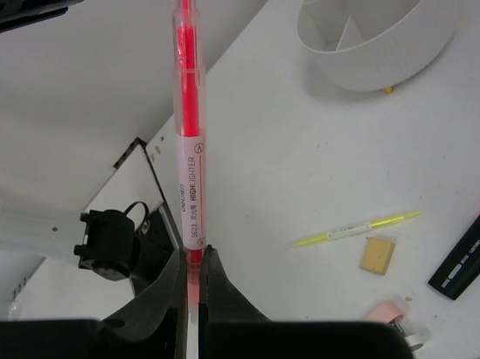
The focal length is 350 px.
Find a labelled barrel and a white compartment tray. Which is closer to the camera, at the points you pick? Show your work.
Labelled barrel: at (189, 131), depth: about 11.3 cm
White compartment tray: at (375, 54), depth: about 33.2 cm
Depths: 11.3 < 33.2
Closer: labelled barrel
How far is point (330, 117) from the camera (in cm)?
43.5
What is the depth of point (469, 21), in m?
0.356
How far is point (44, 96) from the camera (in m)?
0.635
